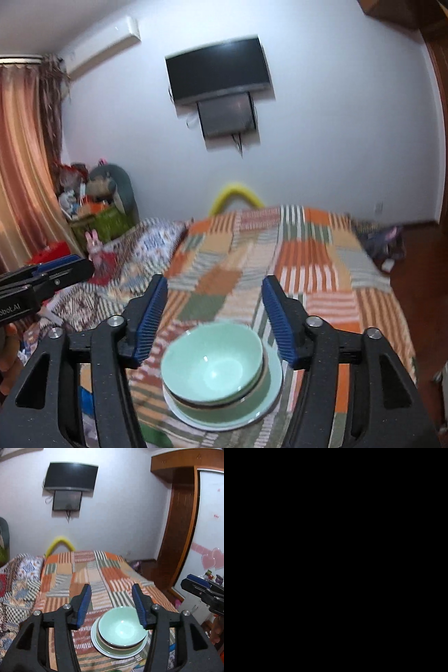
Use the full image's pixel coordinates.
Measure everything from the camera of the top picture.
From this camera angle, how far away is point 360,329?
302 mm

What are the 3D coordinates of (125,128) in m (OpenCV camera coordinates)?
(-0.851, -0.847, 1.586)

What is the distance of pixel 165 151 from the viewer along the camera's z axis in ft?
5.332

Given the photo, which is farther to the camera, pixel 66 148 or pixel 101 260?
pixel 66 148

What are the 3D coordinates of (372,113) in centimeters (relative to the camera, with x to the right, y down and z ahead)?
(117.9, -87.5, 120.0)

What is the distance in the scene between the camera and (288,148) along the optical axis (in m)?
1.465

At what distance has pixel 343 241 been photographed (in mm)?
689

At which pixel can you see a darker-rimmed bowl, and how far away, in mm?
(219, 400), 182 mm

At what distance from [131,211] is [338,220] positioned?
1.597 meters

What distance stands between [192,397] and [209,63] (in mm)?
1712

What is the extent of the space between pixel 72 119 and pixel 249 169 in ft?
6.147

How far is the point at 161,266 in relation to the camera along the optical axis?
2.741 ft

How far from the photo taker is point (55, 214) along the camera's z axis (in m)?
1.396

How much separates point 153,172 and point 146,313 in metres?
1.789

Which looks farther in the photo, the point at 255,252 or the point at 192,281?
the point at 255,252

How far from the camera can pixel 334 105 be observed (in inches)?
49.43

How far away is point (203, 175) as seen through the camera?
1.659 m

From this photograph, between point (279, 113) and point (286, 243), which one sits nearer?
point (286, 243)
